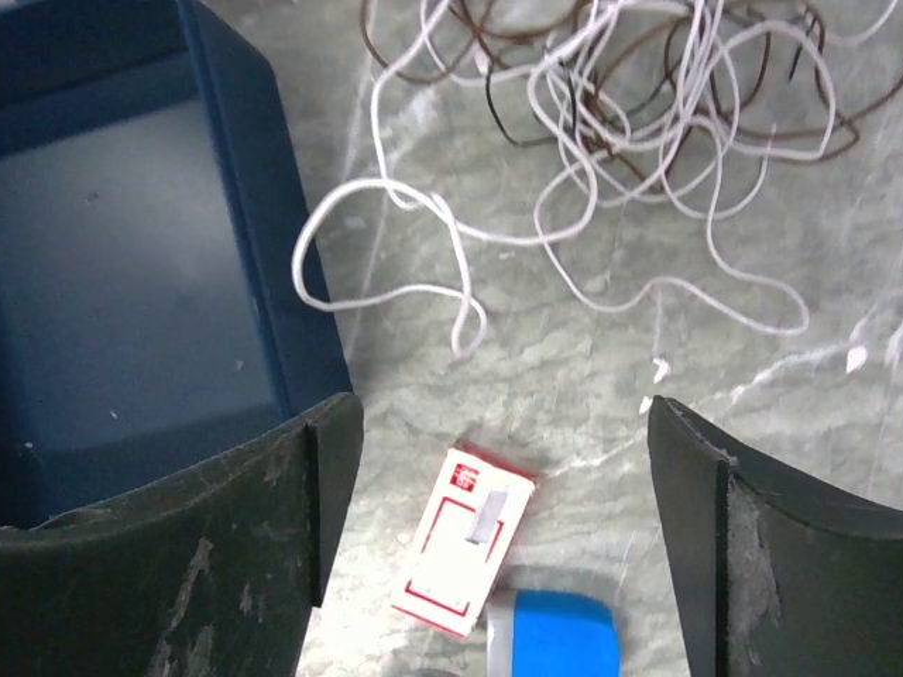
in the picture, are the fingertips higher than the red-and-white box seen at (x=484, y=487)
Yes
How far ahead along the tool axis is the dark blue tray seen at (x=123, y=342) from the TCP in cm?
8.9 centimetres
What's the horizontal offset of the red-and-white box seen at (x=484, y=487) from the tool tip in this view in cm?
Left by 1.1 centimetres
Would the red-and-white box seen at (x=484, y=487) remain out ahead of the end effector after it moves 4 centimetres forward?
No
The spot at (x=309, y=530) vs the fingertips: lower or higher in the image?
Lower
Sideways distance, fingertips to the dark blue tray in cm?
Left by 17.4 centimetres
